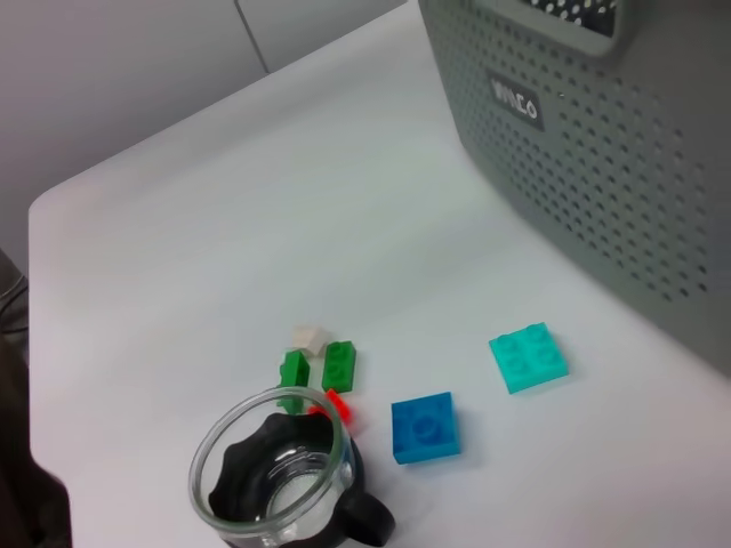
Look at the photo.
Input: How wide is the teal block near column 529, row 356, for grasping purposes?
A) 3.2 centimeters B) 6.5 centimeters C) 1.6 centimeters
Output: A) 3.2 centimeters
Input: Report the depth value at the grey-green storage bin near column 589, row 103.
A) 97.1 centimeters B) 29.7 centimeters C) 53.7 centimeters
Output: B) 29.7 centimeters
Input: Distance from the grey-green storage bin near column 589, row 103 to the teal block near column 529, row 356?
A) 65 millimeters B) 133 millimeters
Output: B) 133 millimeters
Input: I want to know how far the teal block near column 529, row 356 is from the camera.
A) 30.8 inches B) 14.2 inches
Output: B) 14.2 inches
